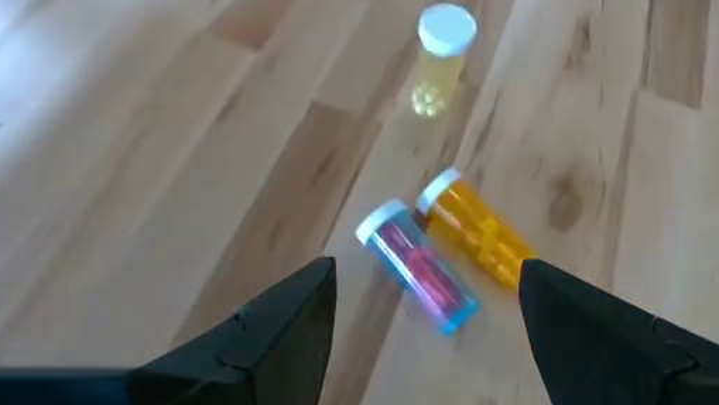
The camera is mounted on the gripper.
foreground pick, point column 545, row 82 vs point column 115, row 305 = point column 115, row 305
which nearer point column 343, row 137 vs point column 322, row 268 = point column 322, row 268
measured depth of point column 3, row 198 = 0.242 metres
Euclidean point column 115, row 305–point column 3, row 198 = 0.085 metres
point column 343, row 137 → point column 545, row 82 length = 0.132 metres
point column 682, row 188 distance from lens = 0.246 metres
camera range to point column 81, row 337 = 0.214 metres
